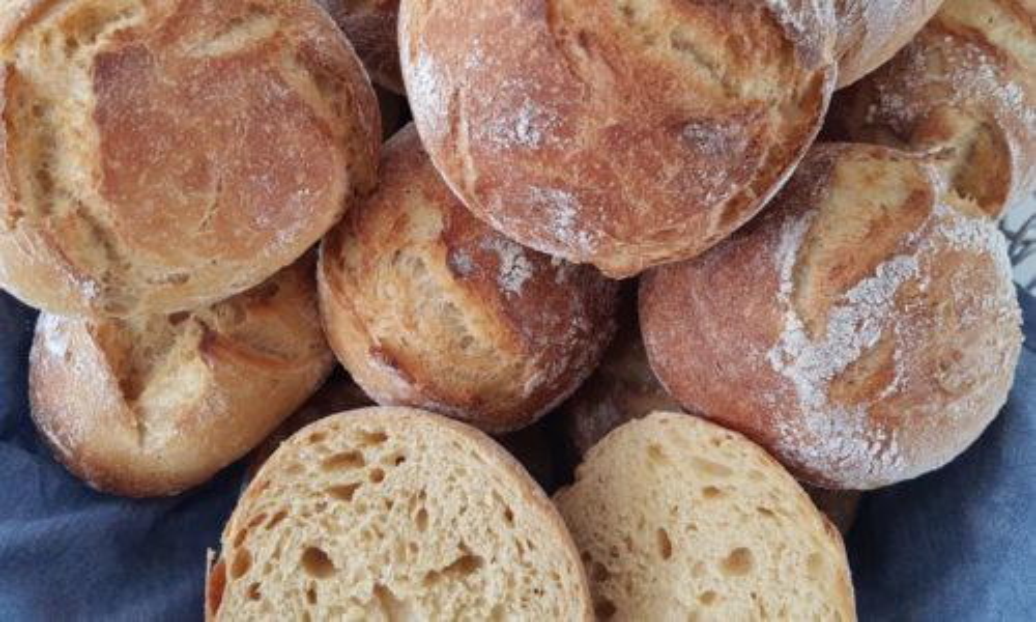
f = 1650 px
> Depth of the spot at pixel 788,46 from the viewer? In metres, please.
Approximately 0.37 metres
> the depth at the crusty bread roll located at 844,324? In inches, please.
Approximately 16 inches
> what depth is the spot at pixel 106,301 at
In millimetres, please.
Approximately 408 millimetres
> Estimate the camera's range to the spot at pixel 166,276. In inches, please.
Approximately 16 inches
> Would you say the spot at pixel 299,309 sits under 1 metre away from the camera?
Yep
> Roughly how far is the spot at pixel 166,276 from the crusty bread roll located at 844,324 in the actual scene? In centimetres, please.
Approximately 17 centimetres
